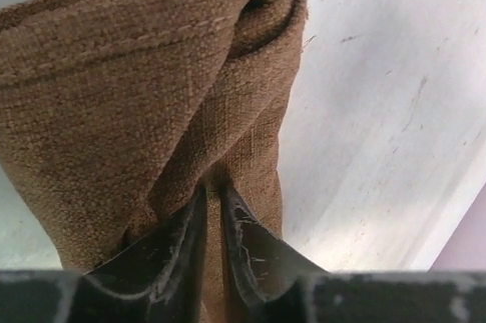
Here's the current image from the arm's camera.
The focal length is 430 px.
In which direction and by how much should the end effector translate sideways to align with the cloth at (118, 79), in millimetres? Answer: Left 16 millimetres
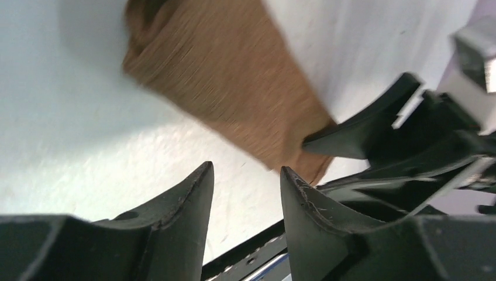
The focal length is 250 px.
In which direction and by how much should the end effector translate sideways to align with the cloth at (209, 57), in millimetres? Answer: Left 22 millimetres
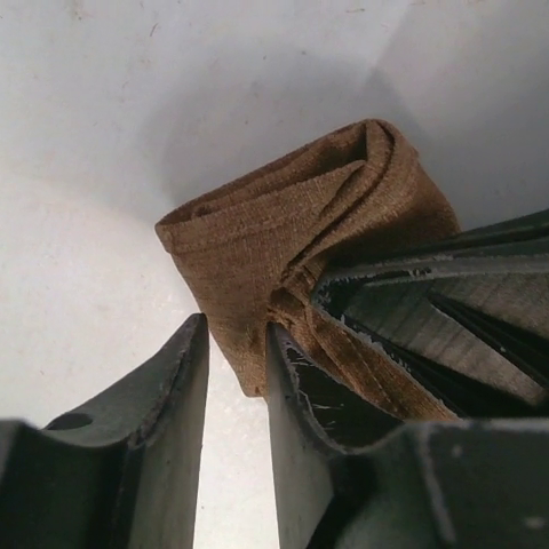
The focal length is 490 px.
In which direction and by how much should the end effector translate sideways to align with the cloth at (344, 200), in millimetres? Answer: Right 32 millimetres
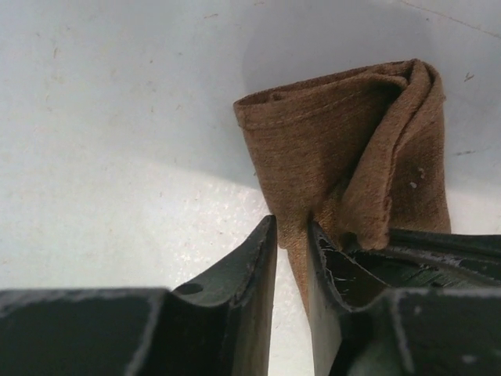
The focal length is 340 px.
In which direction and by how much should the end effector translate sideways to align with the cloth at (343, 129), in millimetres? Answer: Right 22 millimetres
